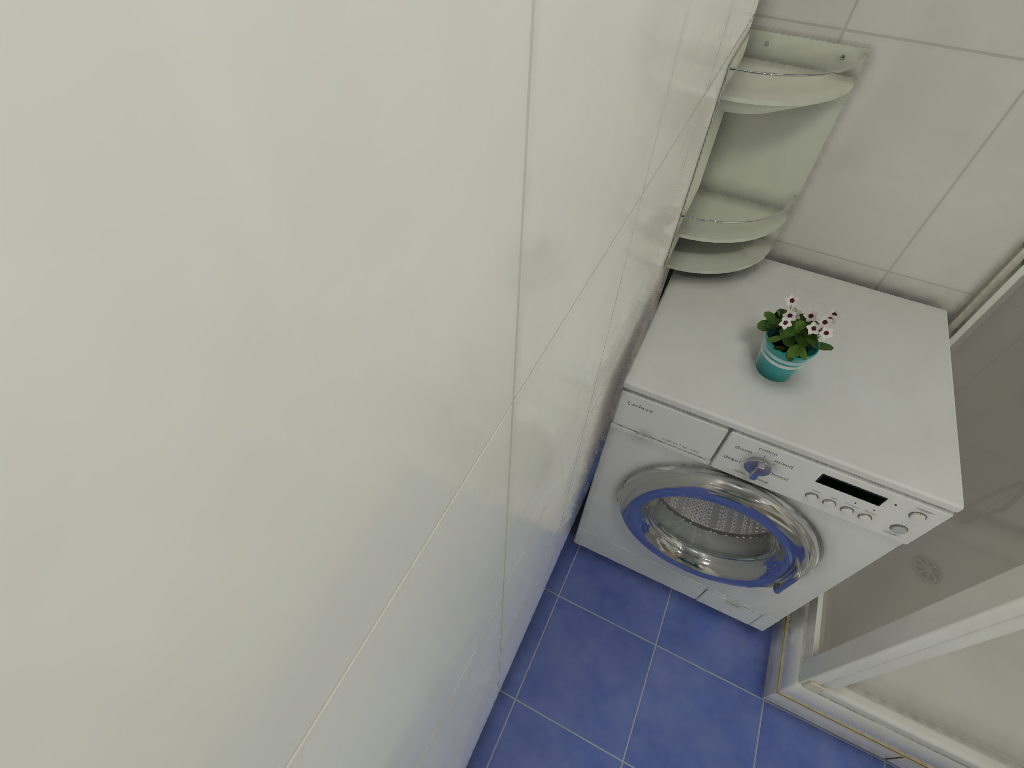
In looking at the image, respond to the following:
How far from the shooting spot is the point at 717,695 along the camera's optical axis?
4.615 ft

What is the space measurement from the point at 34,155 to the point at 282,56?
49mm

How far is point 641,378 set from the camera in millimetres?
1010

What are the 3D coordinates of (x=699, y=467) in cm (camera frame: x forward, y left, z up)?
(109.9, -40.6, -18.1)

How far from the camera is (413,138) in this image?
14.8cm

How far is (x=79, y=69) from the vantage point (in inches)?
2.83

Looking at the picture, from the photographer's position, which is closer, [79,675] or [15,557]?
[15,557]

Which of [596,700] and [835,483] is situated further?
[596,700]

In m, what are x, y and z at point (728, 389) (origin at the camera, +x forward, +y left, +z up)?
(0.999, -0.426, -0.011)

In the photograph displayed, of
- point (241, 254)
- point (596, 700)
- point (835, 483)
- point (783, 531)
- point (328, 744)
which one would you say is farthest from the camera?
point (596, 700)

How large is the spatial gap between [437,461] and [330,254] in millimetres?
153

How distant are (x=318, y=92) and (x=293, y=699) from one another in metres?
0.226

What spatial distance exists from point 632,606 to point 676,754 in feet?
1.215

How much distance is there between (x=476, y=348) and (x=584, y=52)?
6.00 inches

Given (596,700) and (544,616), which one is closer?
(596,700)

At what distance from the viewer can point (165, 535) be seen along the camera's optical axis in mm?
117

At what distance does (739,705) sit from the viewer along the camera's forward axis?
4.571 ft

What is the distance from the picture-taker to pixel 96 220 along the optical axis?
8.1 centimetres

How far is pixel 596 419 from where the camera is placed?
1058 mm

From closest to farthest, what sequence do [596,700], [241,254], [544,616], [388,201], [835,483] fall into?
[241,254], [388,201], [835,483], [596,700], [544,616]

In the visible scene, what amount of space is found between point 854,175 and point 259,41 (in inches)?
51.87

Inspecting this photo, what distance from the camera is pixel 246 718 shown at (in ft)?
0.597

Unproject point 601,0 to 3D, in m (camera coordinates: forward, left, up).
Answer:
(0.241, -0.042, 0.182)
